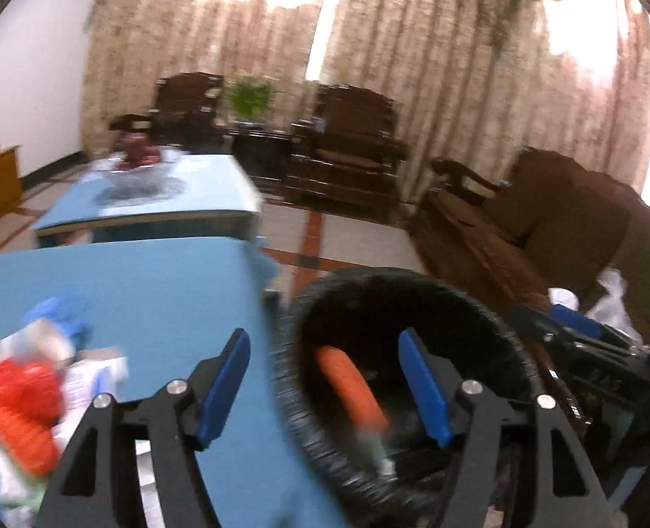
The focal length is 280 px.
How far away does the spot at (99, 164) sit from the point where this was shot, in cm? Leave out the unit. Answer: 48.1
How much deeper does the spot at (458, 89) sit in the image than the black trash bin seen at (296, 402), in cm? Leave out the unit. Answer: 185.5
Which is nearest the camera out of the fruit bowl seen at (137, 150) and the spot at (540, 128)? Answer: fruit bowl seen at (137, 150)
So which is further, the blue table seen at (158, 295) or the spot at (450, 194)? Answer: spot at (450, 194)
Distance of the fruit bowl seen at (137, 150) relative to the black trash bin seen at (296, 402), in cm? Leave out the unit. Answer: 64.0
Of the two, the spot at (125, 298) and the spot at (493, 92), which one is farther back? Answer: spot at (493, 92)
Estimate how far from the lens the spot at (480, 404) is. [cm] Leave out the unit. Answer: 6.3
